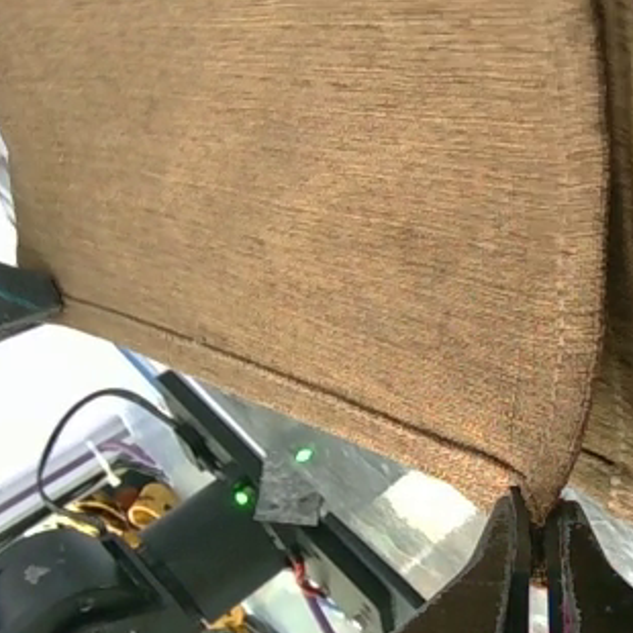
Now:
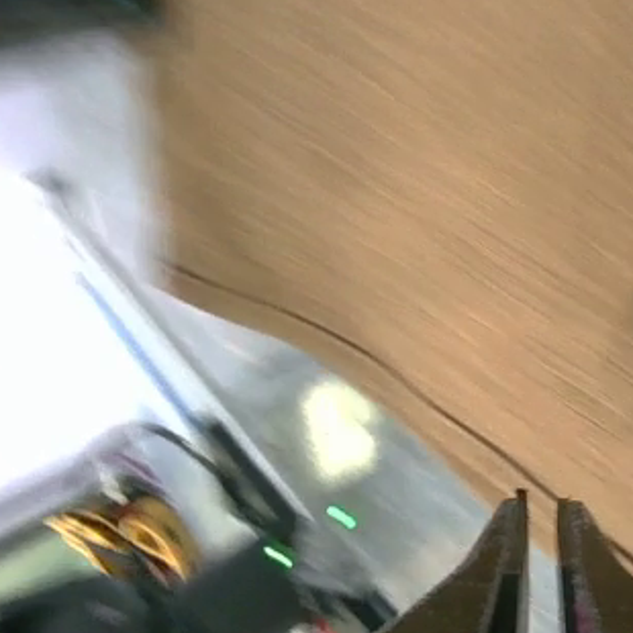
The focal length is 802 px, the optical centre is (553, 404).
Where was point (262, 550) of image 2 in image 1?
[228, 494]
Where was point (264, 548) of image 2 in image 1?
[230, 492]
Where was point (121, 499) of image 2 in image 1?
[118, 483]
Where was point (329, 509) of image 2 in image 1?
[286, 445]
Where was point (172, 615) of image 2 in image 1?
[137, 564]
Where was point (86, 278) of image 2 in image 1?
hidden
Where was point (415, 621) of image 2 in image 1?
on the gripper
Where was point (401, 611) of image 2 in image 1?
on the gripper
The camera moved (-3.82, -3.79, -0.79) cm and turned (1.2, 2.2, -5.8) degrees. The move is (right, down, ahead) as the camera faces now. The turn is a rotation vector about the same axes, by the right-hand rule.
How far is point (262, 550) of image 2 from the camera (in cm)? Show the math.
In image 1: (228, 494)
Lens distortion: small
Corrected for the turn = (228, 494) rotated by (-1.2, -2.2, 5.8) degrees = (182, 477)
Disparity in x = 182 − 262 = -80 px
Pixels from centre = 182 − 553 = -371 px
Depth = (focal length × move right − pixels from centre × move ahead) ÷ disparity = (802 × (-3.82) − (-371) × (-0.79)) ÷ (-80) = (-3063.64 − 293.09) ÷ (-80) = -3356.73 ÷ (-80) = 42.0 cm
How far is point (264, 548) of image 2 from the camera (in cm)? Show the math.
In image 1: (230, 492)
Lens distortion: small
Corrected for the turn = (230, 492) rotated by (-1.2, -2.2, 5.8) degrees = (185, 475)
Disparity in x = 185 − 264 = -79 px
Pixels from centre = 185 − 553 = -368 px
Depth = (focal length × move right − pixels from centre × move ahead) ÷ disparity = (802 × (-3.82) − (-368) × (-0.79)) ÷ (-79) = (-3063.64 − 290.72) ÷ (-79) = -3354.36 ÷ (-79) = 42.5 cm
